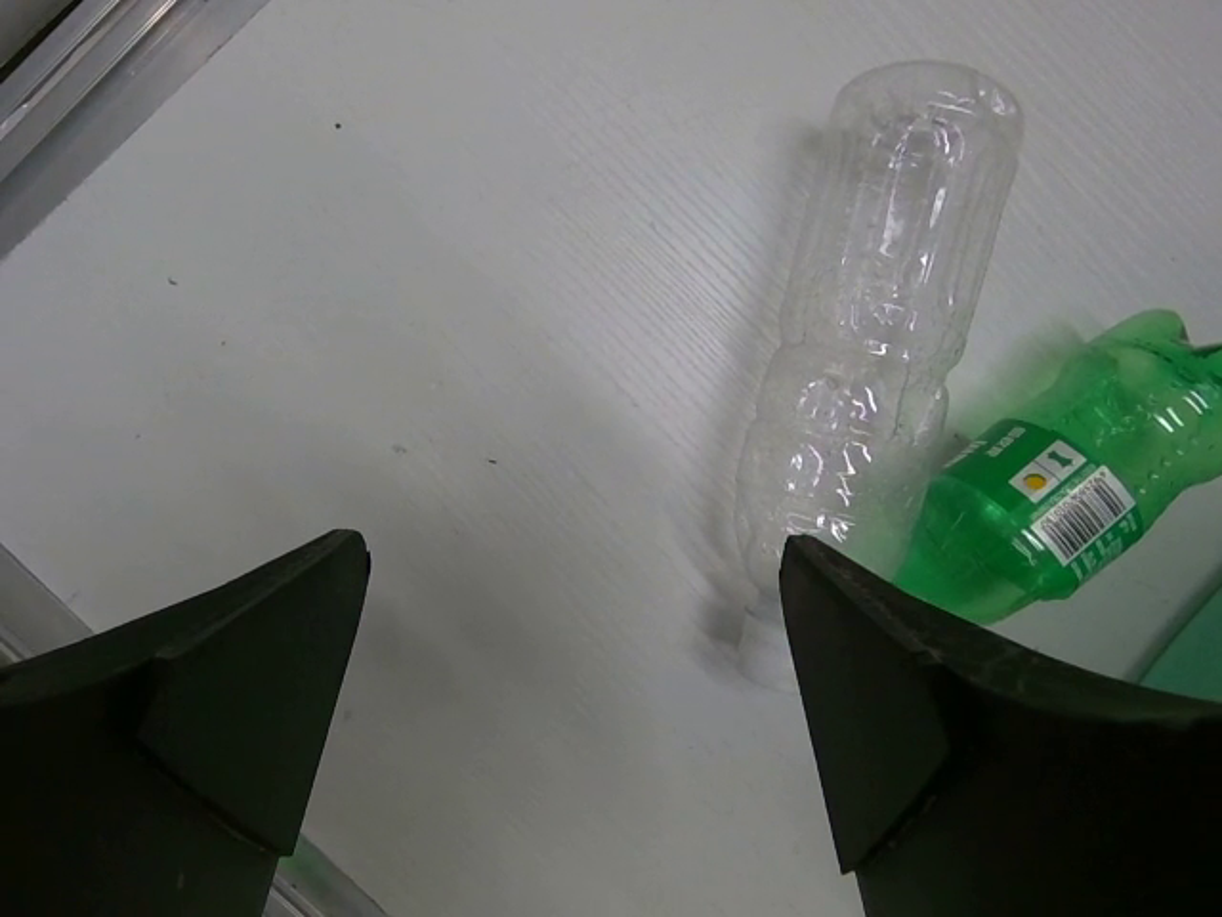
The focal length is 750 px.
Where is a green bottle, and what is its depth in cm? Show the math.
Pixel: (1062, 486)
Opposite edges: (1015, 412), (1126, 548)
Span in the image = sqrt((1126 - 1015)**2 + (548 - 412)**2) = 176 px
True span ~ 5.6 cm
Distance = focal length * true span / span in the image = 750 * 5.6 / 176 = 23.9 cm
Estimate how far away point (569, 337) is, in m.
0.29
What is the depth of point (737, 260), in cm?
28.7
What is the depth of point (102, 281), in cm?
27.9
